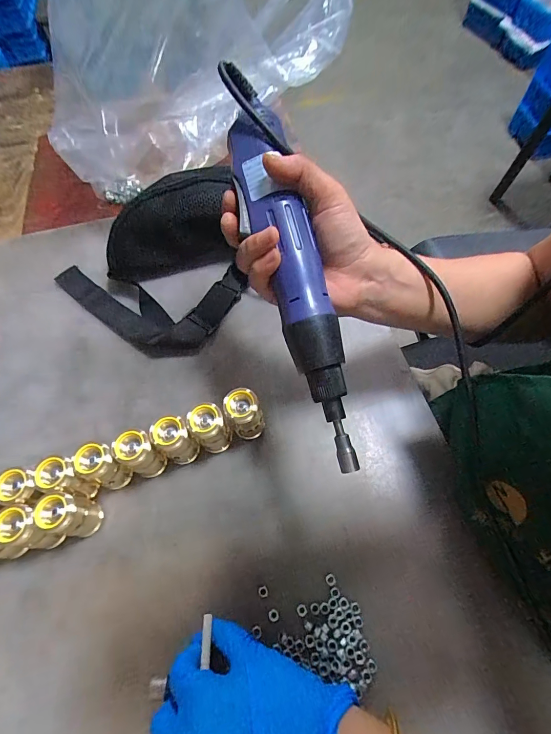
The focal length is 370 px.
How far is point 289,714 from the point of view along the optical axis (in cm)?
23.6

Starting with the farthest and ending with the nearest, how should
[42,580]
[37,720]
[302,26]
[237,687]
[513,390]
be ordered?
[302,26], [513,390], [42,580], [37,720], [237,687]

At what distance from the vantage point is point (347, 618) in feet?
0.993

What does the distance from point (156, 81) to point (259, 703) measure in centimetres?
80.5

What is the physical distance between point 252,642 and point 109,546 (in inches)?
6.17

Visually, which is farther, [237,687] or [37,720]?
[37,720]

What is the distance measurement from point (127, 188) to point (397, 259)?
17.59 inches

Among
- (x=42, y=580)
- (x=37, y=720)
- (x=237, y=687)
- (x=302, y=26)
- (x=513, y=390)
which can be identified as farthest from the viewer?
(x=302, y=26)

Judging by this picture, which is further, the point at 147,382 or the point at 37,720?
the point at 147,382

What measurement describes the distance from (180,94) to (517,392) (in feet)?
2.441

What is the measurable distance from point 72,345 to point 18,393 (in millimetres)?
78

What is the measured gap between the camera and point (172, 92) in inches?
26.58

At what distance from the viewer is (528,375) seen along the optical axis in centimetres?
39.1

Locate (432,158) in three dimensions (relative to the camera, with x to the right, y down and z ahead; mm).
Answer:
(732, -971, 1734)

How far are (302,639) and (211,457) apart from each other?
0.172 metres

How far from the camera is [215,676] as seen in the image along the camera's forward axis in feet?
0.856

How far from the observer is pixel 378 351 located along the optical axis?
442 millimetres

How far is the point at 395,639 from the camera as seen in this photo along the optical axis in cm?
29.5

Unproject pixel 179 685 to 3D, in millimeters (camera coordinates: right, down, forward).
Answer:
(-67, 225, 262)

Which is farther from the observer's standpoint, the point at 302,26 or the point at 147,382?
the point at 302,26

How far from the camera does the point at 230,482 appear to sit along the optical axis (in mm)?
370

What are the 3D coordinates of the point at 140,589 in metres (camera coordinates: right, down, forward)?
(-0.118, 0.195, 0.325)

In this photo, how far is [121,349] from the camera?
0.438m
